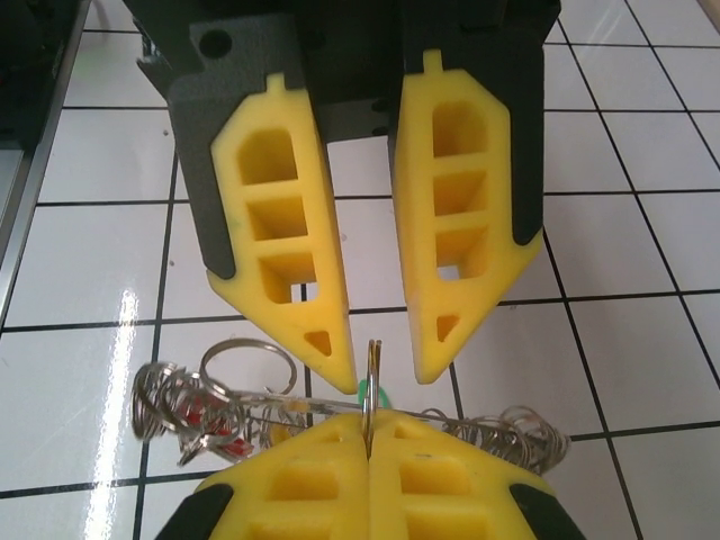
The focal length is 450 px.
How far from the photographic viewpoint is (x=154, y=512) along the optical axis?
25.3cm

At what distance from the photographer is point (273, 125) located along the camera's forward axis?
0.276 ft

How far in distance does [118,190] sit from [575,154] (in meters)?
0.398

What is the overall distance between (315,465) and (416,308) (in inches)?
1.55

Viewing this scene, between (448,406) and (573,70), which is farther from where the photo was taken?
(573,70)

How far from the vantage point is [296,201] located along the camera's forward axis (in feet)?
0.291

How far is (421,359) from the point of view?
0.094 meters

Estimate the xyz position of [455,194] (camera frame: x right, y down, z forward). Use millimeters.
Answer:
(20, -17, 93)

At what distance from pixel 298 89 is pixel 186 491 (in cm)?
25.6

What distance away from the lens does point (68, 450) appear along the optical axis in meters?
0.263

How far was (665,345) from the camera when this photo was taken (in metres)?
0.333

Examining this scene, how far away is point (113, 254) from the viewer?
0.321 metres

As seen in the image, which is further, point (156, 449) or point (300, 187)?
point (156, 449)

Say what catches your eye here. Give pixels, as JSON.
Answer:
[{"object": "red tag", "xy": [205, 419]}, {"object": "keyring", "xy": [371, 377]}]

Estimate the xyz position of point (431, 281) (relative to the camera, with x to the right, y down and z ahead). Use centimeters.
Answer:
(1.4, 0.1, 9.0)

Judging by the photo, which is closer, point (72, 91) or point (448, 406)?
point (448, 406)

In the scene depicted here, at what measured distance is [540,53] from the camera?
0.083 m

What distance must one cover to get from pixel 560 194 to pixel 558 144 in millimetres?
58
